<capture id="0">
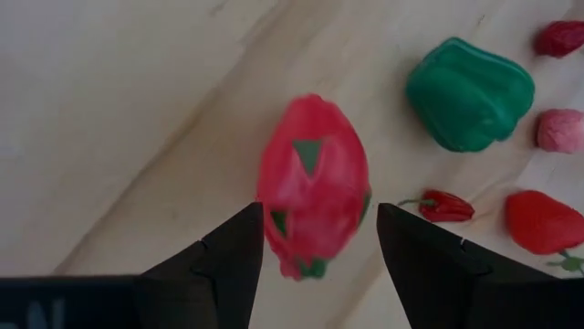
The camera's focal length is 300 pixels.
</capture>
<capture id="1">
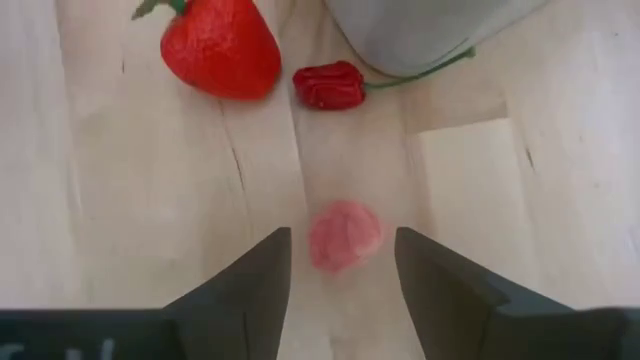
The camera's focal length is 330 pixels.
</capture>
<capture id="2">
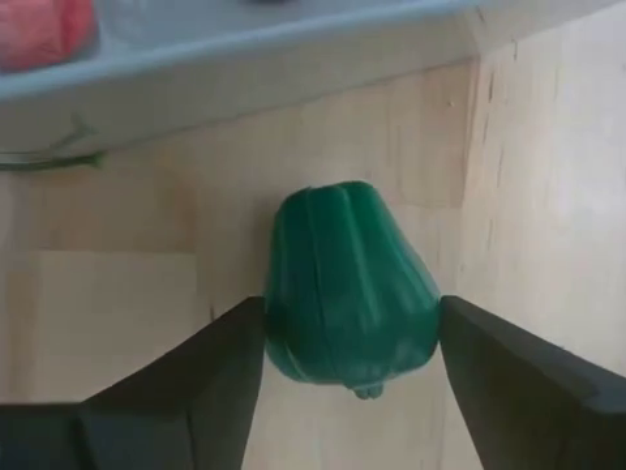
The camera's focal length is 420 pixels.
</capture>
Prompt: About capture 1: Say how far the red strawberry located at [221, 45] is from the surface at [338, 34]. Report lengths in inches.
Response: About 2.2 inches

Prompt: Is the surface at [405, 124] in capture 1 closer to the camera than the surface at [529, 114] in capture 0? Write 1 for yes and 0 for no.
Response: 1

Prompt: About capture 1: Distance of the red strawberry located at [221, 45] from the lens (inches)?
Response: About 4.2 inches

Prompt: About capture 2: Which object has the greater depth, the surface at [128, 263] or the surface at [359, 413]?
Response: The surface at [359, 413]

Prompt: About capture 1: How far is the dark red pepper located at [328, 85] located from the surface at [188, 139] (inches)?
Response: About 2.5 inches

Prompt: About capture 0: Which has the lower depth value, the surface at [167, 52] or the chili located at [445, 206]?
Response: The surface at [167, 52]

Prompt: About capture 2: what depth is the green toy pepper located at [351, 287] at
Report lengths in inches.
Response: About 3.8 inches

